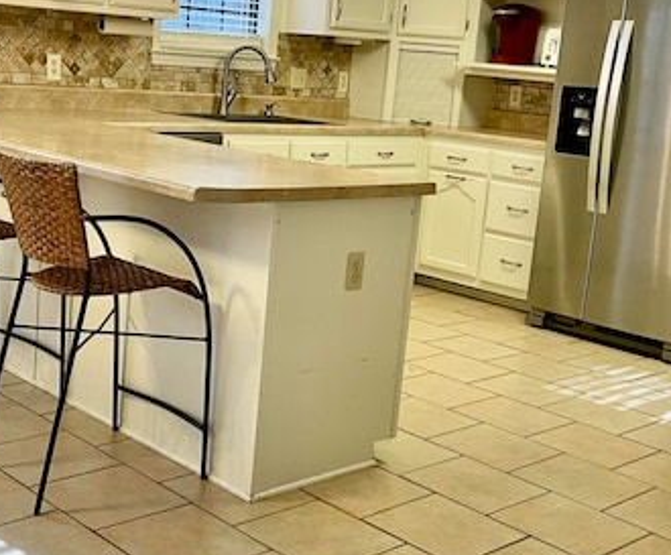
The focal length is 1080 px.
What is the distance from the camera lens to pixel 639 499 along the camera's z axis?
3286 mm

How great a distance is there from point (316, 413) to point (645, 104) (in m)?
2.46

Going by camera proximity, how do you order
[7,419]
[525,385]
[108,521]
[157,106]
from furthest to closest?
1. [157,106]
2. [525,385]
3. [7,419]
4. [108,521]

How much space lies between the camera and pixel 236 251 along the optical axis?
2980 mm

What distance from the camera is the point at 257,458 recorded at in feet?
9.80

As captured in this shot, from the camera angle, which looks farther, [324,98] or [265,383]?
[324,98]

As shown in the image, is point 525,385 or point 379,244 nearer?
point 379,244

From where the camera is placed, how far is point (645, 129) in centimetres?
479

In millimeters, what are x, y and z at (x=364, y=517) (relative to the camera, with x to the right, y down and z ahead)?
(80, 657, 2969)

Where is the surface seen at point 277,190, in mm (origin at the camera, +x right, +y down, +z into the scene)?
(-149, -225, 2766)

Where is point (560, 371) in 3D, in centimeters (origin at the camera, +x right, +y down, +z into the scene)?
(95, 40, 461)

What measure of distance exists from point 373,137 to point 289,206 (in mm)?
2813

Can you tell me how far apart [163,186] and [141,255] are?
0.63 meters

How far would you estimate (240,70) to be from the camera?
19.1ft

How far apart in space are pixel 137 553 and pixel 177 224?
1.00 meters

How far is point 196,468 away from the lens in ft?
10.4

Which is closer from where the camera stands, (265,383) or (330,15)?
(265,383)

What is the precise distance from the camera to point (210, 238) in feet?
10.1

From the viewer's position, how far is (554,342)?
508 cm

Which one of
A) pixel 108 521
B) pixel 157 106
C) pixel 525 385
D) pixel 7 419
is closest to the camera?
pixel 108 521

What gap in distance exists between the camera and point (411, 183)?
10.3 ft

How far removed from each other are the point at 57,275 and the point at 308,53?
3.47 m

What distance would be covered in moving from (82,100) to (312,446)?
8.50ft
